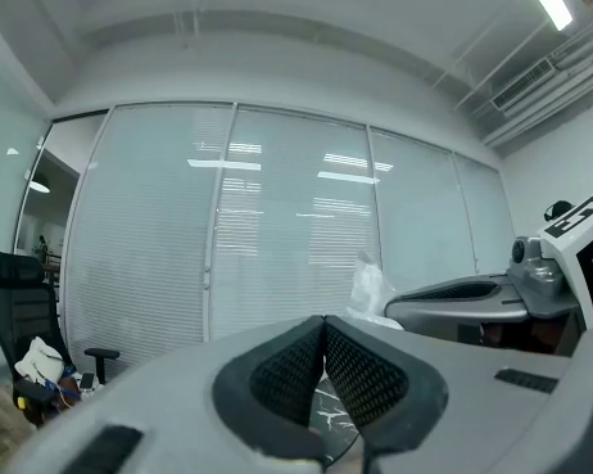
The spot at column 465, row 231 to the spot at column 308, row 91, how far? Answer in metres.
Approximately 1.916 m.
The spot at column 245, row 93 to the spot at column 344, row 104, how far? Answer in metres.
Approximately 0.837 m.
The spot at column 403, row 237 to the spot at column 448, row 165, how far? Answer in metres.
Approximately 1.063 m.
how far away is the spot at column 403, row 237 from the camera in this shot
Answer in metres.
Depth: 1.294 m.
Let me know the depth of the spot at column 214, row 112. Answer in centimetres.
The depth is 123.3 cm.
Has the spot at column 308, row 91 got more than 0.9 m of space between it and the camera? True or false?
true
